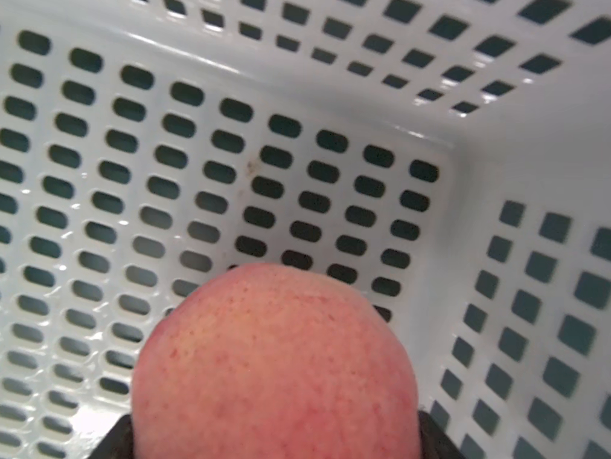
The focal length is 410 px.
<question>If I'm looking through this camera, how far away is point (175, 258), in millimeters?</question>
<answer>132 mm</answer>
<question>Please determine how far apart point (320, 172) and point (264, 148) are. Report lengths in millimeters.</question>
<answer>20 mm</answer>
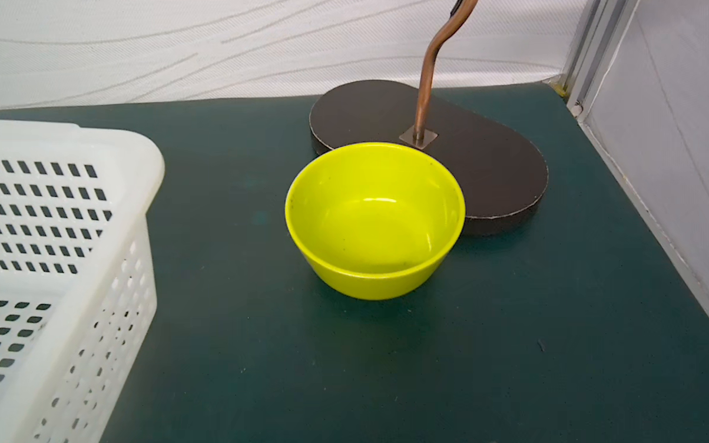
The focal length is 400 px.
<question>If I'm looking through this camera, how far away is point (422, 201), in millimeters?</question>
<answer>304 mm</answer>
<question>Please determine how far apart point (466, 278) and point (9, 293) are. Report lengths in millimeters.</question>
<answer>334 mm</answer>
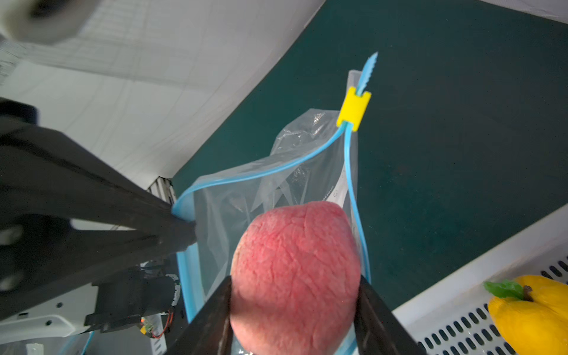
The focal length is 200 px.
<question>If I'm looking through this camera, how far away is point (517, 224), in millimeters?</question>
<answer>243 mm</answer>
<question>Please determine how far apart point (511, 169) and point (301, 269) are. Report lengths in millimeters.</question>
<answer>345 mm</answer>
